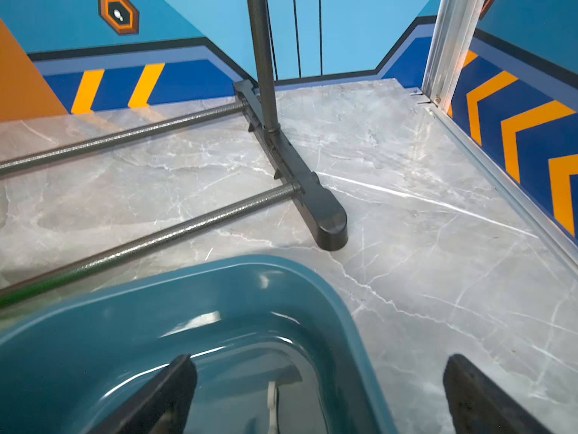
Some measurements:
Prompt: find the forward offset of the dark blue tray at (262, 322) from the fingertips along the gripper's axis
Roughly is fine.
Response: 2 in

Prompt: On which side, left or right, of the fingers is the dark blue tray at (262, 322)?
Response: left

